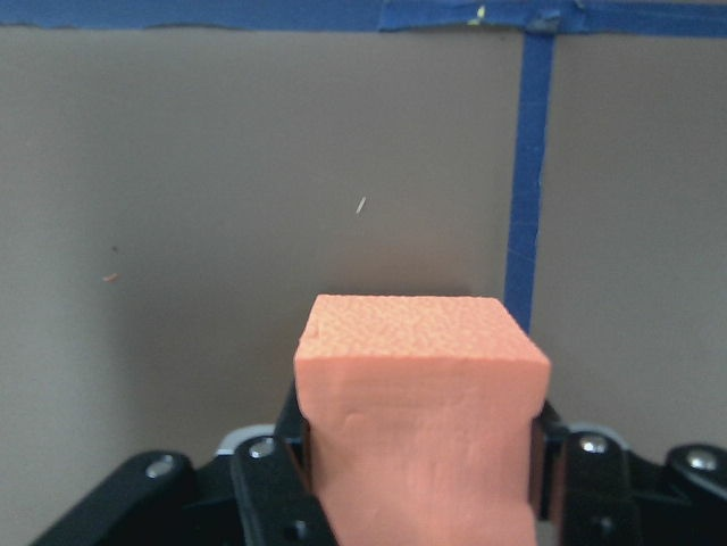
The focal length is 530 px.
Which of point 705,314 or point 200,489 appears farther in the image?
point 705,314

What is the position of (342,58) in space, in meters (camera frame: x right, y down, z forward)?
(-0.010, -0.067, 0.167)

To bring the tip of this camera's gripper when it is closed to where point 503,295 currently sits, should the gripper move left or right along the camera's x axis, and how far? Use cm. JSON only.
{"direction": "right", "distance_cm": 3.3}

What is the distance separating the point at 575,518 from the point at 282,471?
0.174 ft

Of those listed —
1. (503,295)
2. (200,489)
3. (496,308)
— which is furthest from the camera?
(503,295)

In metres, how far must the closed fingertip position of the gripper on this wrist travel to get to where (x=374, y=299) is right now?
0.033

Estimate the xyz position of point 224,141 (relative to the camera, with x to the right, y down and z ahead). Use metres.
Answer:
(-0.048, -0.042, 0.172)

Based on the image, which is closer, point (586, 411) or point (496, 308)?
point (496, 308)

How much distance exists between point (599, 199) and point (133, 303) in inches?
6.33

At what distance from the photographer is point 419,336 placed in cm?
13.5

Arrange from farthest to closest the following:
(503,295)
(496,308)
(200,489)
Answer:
1. (503,295)
2. (496,308)
3. (200,489)

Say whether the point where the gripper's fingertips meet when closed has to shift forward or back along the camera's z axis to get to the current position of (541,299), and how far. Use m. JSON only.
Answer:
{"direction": "forward", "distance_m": 0.023}

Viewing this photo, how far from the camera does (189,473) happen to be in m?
0.105

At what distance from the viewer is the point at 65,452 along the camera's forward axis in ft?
0.626

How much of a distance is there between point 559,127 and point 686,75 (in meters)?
0.043

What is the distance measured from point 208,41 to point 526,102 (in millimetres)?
102

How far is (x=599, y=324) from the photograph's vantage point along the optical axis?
0.185 m

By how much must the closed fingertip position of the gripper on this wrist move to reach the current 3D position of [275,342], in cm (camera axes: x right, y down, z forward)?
(-4.5, -1.4, 2.5)

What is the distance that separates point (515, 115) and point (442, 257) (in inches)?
2.03

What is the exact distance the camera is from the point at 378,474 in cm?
12.7

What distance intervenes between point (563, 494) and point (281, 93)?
5.42 inches

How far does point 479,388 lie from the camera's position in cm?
12.3

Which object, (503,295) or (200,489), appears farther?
(503,295)

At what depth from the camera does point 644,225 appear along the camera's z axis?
178mm

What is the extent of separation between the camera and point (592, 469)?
10.1cm

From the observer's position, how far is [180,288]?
18.0 cm

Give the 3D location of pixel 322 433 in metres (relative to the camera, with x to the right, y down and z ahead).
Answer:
(-0.012, 0.038, 0.125)
